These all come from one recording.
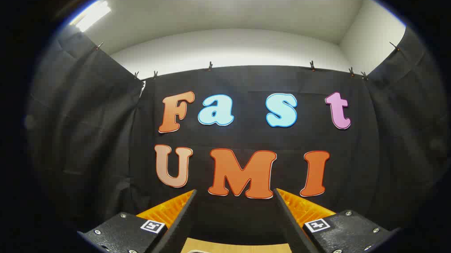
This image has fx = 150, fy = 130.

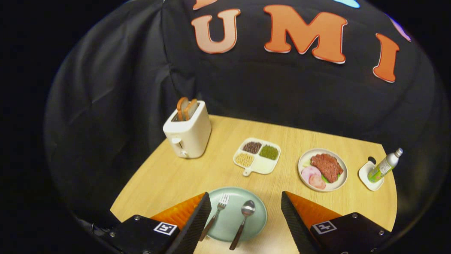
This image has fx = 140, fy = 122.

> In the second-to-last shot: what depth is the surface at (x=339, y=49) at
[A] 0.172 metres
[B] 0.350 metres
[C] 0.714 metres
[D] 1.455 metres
[D]
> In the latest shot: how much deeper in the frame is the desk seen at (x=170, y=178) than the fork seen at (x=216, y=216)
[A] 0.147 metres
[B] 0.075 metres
[A]
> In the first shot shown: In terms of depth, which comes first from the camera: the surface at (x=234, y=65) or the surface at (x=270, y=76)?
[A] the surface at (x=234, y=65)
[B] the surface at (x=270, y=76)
[B]
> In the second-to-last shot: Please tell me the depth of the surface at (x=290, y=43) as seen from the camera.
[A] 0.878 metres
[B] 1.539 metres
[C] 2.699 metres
[B]
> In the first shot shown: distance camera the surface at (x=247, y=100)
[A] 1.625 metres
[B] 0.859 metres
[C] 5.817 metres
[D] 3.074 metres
[B]
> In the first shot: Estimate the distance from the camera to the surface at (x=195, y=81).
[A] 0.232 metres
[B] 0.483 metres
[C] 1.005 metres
[C]
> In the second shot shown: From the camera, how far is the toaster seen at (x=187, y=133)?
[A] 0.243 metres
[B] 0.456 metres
[B]
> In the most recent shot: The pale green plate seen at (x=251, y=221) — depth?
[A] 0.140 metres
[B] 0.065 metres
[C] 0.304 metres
[C]
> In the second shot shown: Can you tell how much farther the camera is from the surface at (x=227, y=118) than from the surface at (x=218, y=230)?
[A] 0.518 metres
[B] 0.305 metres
[A]
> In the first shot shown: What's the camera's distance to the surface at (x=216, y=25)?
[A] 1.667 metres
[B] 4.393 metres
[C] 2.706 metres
[A]
